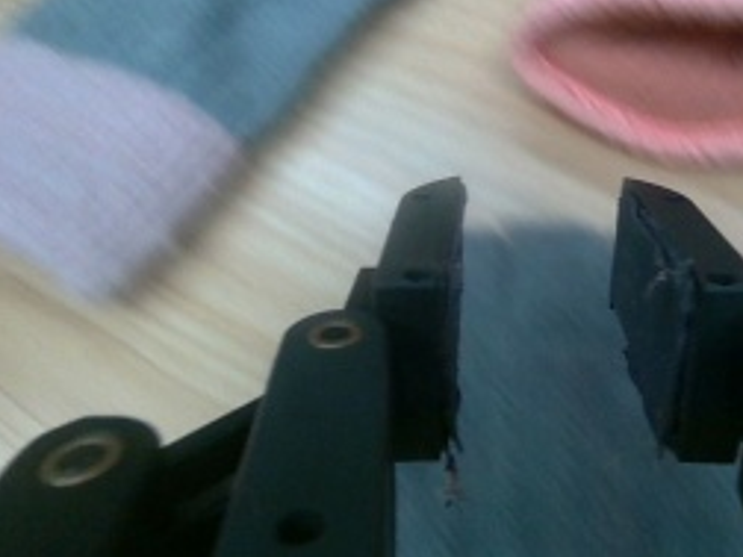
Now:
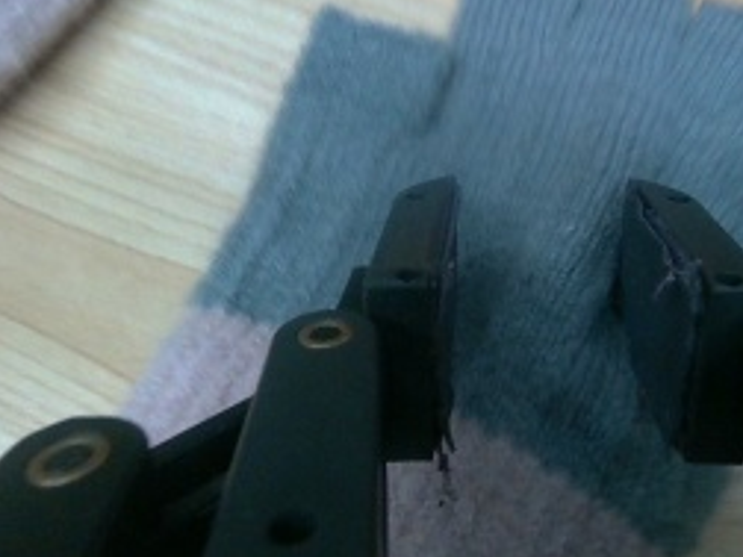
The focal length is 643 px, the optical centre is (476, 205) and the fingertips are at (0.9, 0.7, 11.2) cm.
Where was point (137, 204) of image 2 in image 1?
[251, 373]
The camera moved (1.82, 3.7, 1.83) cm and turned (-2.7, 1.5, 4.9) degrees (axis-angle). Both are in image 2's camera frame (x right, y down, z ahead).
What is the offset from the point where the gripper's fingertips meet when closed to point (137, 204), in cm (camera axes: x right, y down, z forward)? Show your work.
In image 1: (251, 373)
Lens distortion: small
Without the rotation = (251, 373) rotated by (2.7, -1.5, -4.9) degrees = (249, 362)
Shift in y = 362 - 204 = 158 px
Pixels from centre = 362 - 205 = 157 px
Depth = (focal length * move down - pixels from centre * move ahead) / shift = (643 * 3.7 - 157 * 1.83) / 158 = (2379.1 - 287.31) / 158 = 2091.79 / 158 = 13.2 cm
Right of the camera = (x - centre x) * depth / focal length = (137 - 476) * 13.2 / 643 = -7.0 cm
Down from the camera = (y - centre y) * depth / focal length = (204 - 205) * 13.2 / 643 = 0.0 cm
Offset = (right, down, depth) - fingertips = (-7.0, 0.0, 13.2) - (0.9, 0.7, 11.2) = (-7.9, -0.7, 2.0) cm
Between the fingers? no
